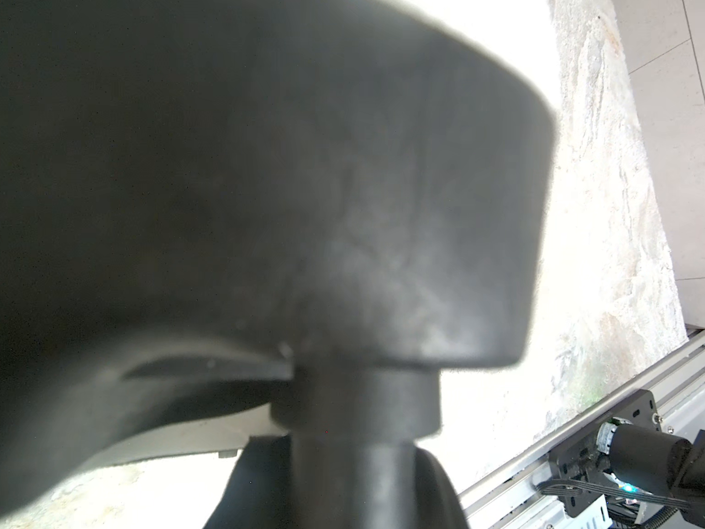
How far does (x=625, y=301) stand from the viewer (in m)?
0.456

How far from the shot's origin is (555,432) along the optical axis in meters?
0.367

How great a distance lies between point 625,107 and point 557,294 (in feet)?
1.023

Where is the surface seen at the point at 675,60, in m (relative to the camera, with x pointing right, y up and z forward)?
(0.508, 0.299, 0.546)

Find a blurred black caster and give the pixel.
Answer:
(285, 208)

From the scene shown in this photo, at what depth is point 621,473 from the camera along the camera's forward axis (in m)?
0.349

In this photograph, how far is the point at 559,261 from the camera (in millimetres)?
405

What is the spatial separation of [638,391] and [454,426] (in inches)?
11.47

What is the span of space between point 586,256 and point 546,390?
178 millimetres

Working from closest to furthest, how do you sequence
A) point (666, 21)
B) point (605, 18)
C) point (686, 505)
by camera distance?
point (686, 505)
point (605, 18)
point (666, 21)

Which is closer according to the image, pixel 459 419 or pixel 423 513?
pixel 423 513

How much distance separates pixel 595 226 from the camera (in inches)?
17.48

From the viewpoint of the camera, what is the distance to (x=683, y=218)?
1.790 feet

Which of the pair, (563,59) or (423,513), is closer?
(423,513)

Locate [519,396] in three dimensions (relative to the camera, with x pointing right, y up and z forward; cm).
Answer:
(18.6, -14.0, 35.1)

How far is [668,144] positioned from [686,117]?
0.049 meters

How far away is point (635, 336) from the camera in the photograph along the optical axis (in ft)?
1.501

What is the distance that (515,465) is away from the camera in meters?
0.337
